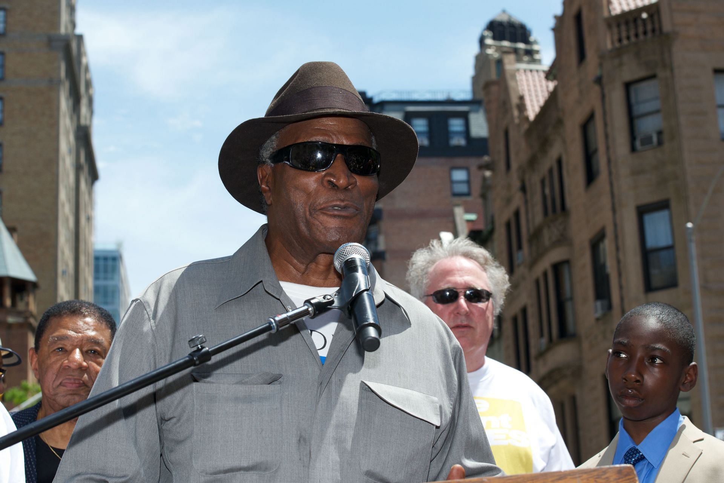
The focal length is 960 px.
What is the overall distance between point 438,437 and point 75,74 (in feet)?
243

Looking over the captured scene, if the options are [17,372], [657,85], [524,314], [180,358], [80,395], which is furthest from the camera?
[17,372]

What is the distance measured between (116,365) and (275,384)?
0.57 metres

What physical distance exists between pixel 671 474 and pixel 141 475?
8.66 feet

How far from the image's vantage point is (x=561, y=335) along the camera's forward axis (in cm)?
2802

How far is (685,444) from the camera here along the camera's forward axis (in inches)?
187

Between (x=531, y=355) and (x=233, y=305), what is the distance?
2873cm

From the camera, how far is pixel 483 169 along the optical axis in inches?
1515

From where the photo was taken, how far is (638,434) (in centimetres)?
498

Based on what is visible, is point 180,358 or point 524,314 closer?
point 180,358

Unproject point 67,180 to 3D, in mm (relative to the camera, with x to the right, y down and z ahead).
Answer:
(-21545, -4466, 70250)

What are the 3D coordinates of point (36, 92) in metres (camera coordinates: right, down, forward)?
(-22.26, -10.15, 65.62)

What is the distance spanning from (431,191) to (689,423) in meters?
59.5

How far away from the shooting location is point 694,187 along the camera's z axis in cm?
2278

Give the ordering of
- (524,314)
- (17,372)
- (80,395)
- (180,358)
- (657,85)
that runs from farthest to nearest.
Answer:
(17,372), (524,314), (657,85), (80,395), (180,358)

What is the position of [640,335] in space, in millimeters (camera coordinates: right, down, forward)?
(1480, 501, 5105)

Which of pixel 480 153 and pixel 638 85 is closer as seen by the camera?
pixel 638 85

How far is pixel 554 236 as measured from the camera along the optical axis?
2845 centimetres

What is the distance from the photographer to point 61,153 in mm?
66250

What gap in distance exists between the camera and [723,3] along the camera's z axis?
24.2 metres

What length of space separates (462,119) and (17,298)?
3089cm

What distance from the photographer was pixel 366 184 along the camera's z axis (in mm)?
4066

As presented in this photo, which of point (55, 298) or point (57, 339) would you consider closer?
point (57, 339)
